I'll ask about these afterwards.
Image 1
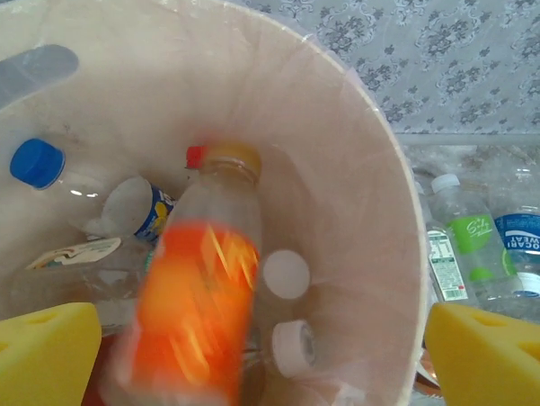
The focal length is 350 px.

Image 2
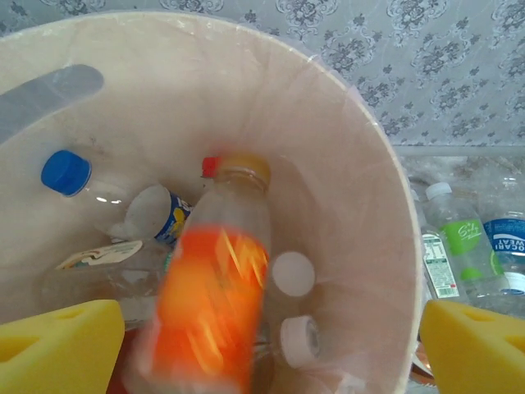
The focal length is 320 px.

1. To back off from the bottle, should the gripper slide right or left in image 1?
right
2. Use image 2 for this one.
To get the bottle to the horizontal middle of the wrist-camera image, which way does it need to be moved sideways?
right
